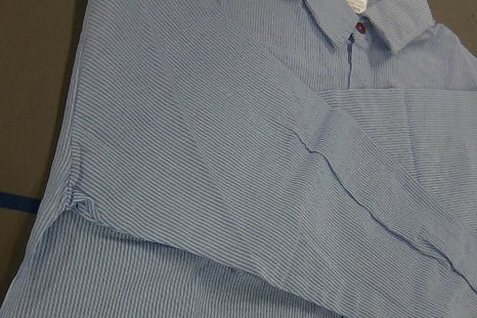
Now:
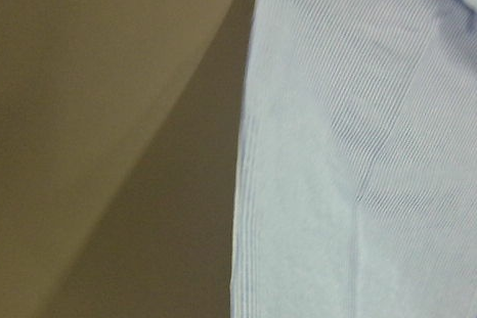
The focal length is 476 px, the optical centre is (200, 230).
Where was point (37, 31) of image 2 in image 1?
out of view
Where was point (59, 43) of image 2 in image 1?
out of view
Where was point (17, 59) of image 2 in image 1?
out of view
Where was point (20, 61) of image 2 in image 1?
out of view
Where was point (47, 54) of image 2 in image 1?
out of view
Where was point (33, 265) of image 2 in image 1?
out of view
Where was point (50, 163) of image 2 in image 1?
out of view
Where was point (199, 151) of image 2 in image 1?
out of view
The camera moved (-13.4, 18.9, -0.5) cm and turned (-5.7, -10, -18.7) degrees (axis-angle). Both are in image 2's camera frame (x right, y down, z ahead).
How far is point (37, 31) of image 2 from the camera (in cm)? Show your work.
Match in image 1: out of view, so can't triangulate
Estimated depth ≈ 27.2 cm
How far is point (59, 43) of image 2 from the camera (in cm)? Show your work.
Match in image 1: out of view, so can't triangulate
Estimated depth ≈ 27.5 cm
